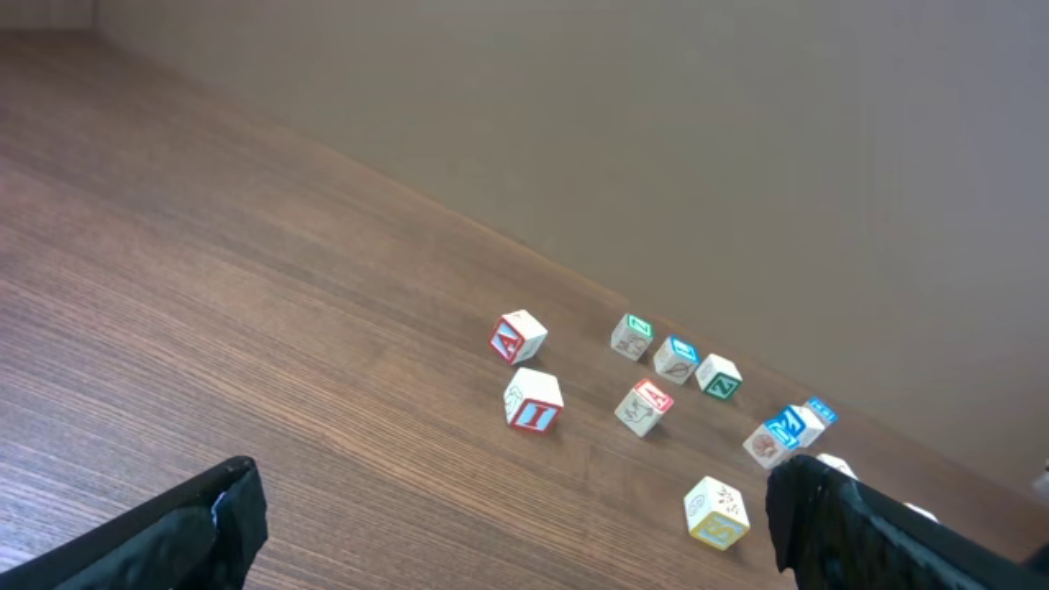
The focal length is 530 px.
Question: If the cream cube at (x=715, y=513) got shoved away from the red-numbered cube at (x=518, y=335), would it move to the right from the camera's view?
Options: yes | no
Answer: yes

Question: Spin the picture a full turn in its own plane. Which side of the red-numbered cube at (x=518, y=335) is the cream cube at (x=715, y=513) on then, left or right?
Options: left | right
Answer: right

Question: If a lamp at the camera lit two equally pale objects, which would get more light, the cream cube at (x=715, y=513) or the green-faced cube at (x=718, y=377)?
Options: the cream cube | the green-faced cube
Answer: the cream cube

Question: Moving your eyes upward from the bottom of the picture, which do you hit first: the cream cube at (x=715, y=513) or the green-faced cube at (x=718, y=377)?
Options: the green-faced cube | the cream cube
Answer: the cream cube

